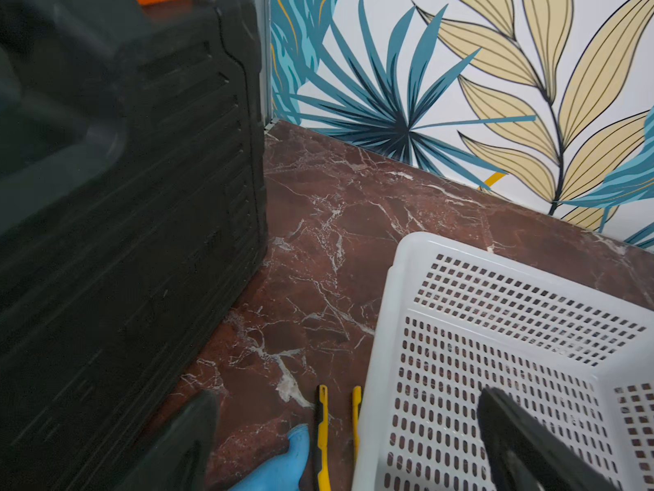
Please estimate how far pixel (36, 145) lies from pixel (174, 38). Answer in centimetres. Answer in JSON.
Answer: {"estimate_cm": 7.3}
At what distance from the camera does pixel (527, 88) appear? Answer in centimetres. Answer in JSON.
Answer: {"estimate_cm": 44.1}
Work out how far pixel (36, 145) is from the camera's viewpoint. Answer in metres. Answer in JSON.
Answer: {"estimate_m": 0.124}
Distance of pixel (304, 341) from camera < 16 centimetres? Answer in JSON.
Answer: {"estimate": false}
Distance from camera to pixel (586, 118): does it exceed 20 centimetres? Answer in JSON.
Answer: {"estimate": true}
